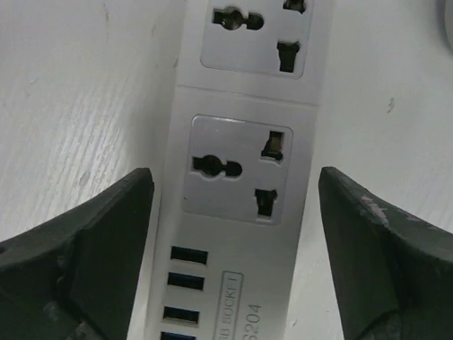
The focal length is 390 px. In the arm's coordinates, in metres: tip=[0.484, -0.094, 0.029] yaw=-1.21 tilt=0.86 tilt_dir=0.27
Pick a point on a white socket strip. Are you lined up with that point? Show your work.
White socket strip: pixel (252, 95)
Going straight down, the gripper lands at: (235, 176)
Gap right in the image ≈ 0.005 m
Gap up in the image ≈ 0.030 m
Image right, in the arm's axes = (cos(yaw), sin(yaw)) = (cos(-1.21), sin(-1.21)) = (0.353, -0.936)
Image up, in the arm's axes = (-sin(yaw), cos(yaw)) = (0.936, 0.353)
Move = gap right * image right + gap up * image up = 0.005 * (0.353, -0.936) + 0.030 * (0.936, 0.353) = (0.030, 0.006) m
New position = tip + move = (0.484, -0.094) + (0.030, 0.006) = (0.514, -0.088) m
Distance to move = sqrt(0.030^2 + 0.006^2) = 0.031 m
Lined up (within 0.02 m)? 0.031 >= 0.02, so no
